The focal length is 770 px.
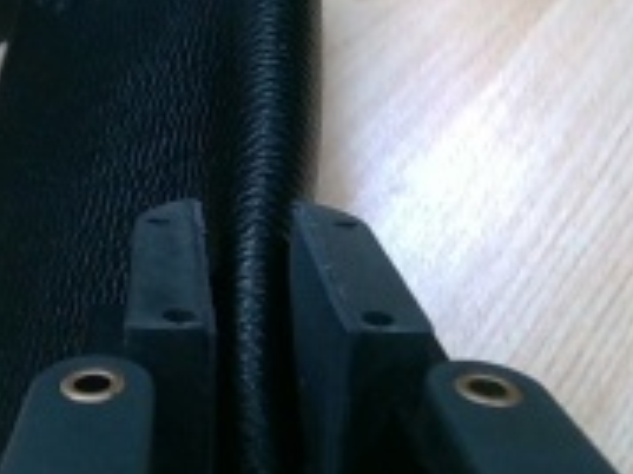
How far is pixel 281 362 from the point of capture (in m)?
0.10

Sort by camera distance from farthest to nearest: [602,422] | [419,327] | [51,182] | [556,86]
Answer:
[556,86] > [51,182] > [602,422] > [419,327]

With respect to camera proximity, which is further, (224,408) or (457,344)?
(457,344)

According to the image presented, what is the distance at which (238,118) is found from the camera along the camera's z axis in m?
0.15

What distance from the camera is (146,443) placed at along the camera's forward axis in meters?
0.06

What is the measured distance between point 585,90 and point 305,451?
128 mm

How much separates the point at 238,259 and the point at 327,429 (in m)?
0.04

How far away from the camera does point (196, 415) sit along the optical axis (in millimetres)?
78

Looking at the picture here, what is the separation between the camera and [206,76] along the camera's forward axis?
0.17m

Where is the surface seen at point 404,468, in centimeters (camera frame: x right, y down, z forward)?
(0.8, 2.3, 8.1)

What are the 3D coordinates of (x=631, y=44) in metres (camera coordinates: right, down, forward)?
(0.071, -0.045, 0.194)

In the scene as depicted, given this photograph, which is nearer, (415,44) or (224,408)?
(224,408)

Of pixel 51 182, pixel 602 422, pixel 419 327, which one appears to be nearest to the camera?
pixel 419 327

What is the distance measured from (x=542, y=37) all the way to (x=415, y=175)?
5.2 cm

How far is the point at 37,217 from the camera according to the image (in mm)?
159

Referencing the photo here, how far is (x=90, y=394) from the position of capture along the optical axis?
2.74 inches

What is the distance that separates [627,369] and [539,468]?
0.09 meters

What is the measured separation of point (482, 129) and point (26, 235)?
10.5cm

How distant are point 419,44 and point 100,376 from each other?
0.15m

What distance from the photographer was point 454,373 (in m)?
0.08

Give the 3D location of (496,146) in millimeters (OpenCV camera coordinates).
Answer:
(39, -20, 181)

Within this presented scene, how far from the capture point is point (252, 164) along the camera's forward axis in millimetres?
136

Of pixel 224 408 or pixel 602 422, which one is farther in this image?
pixel 602 422
